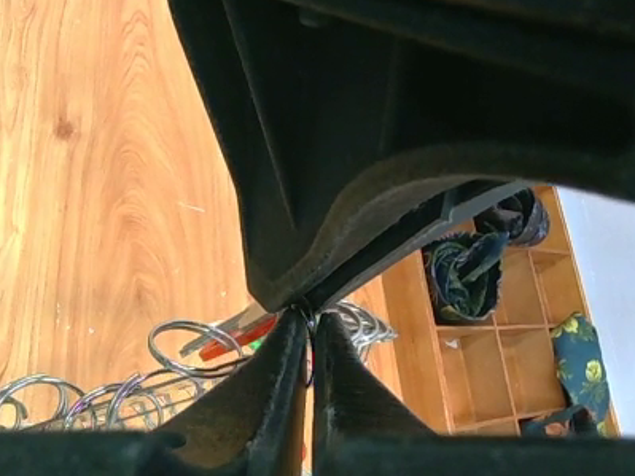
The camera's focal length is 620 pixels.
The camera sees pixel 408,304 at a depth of 546 mm.
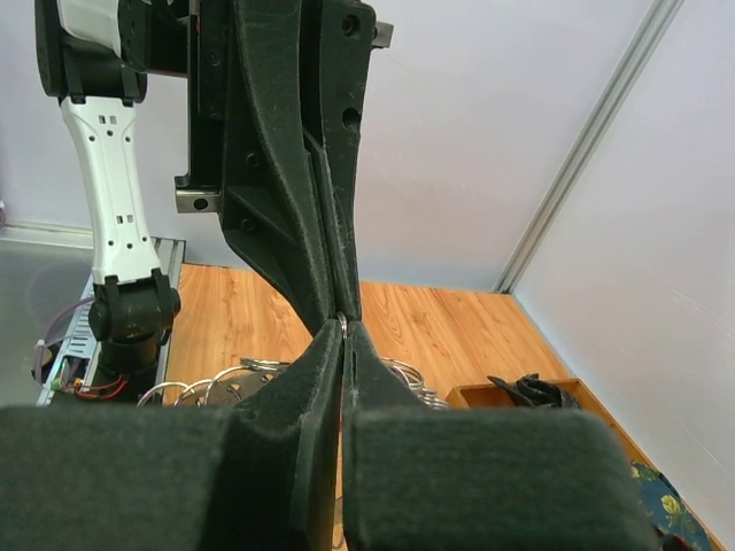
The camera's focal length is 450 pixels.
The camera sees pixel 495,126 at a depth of 838 mm.
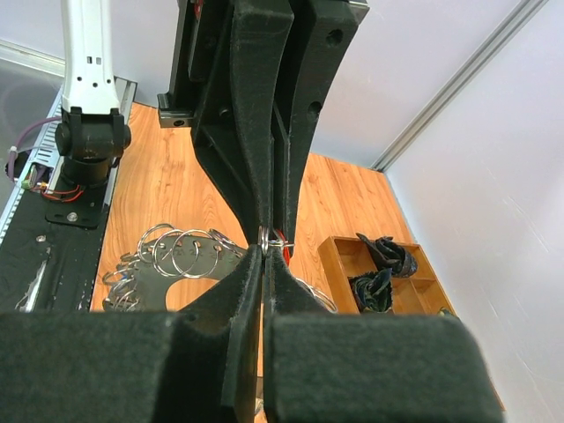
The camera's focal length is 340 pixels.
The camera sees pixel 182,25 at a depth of 145 mm.
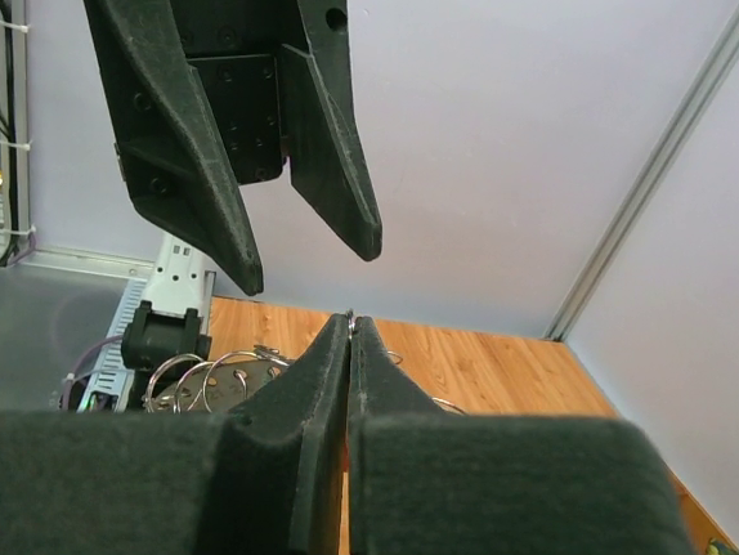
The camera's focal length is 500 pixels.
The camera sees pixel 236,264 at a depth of 137 mm.
